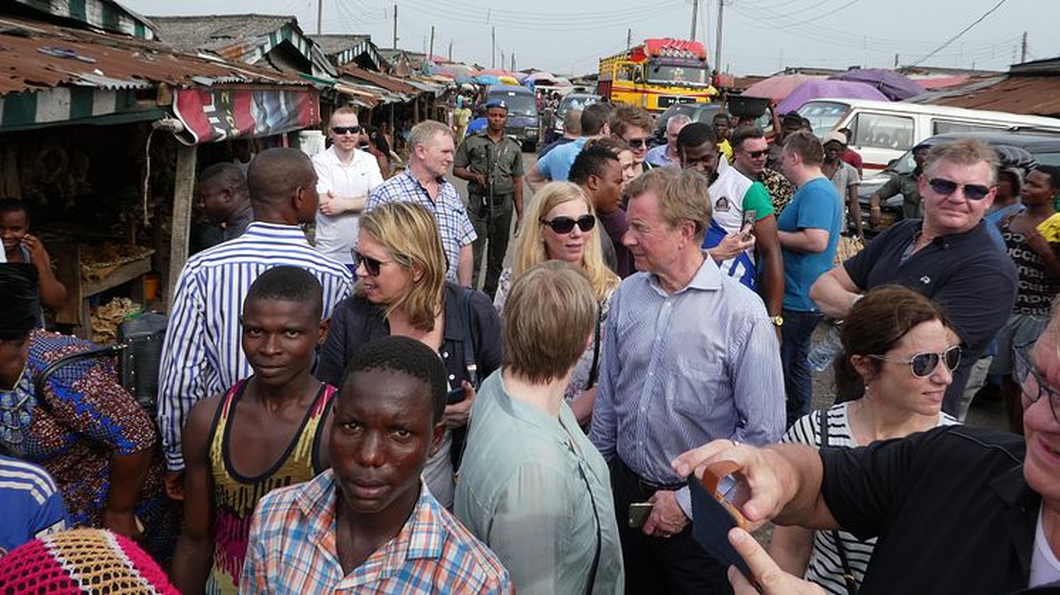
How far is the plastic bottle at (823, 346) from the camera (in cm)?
396.9
